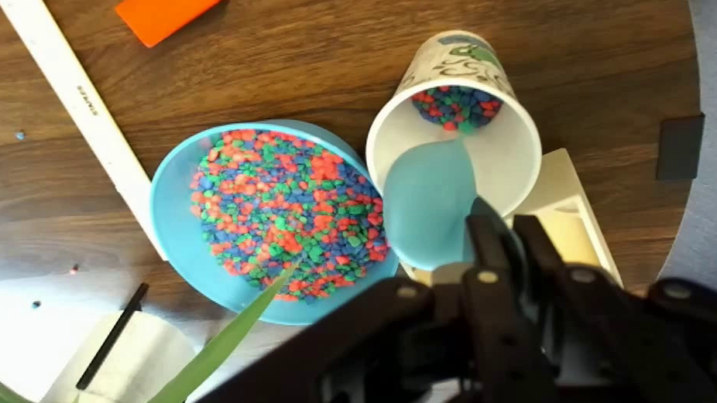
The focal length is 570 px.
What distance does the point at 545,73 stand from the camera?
36.7cm

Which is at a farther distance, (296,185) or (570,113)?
(296,185)

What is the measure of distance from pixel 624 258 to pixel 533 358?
39.7 centimetres

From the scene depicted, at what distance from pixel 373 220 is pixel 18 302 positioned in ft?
1.332

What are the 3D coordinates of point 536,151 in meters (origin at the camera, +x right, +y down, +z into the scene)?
(0.090, -0.025, 0.279)

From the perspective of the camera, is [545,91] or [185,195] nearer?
[545,91]

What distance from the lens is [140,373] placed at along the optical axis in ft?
1.609

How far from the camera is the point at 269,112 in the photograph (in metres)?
0.418

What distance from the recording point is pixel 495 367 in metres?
0.089

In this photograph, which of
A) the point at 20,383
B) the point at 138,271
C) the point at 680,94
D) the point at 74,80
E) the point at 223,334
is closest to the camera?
the point at 223,334

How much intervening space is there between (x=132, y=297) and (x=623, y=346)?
509mm

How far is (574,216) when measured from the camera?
0.380m

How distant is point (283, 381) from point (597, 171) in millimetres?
363

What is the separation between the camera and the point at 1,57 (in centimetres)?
42.5

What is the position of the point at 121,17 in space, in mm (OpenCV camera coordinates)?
(-145, -114, 360)

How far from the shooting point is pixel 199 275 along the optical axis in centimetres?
44.5

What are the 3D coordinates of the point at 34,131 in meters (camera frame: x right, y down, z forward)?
(-0.251, -0.055, 0.459)

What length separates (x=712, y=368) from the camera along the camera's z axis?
0.341ft

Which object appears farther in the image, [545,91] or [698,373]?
[545,91]

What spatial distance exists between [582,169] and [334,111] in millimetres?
184

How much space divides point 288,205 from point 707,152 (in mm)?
937

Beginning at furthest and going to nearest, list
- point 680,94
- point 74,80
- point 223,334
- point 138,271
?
point 138,271, point 74,80, point 680,94, point 223,334

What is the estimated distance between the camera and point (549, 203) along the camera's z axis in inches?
13.91
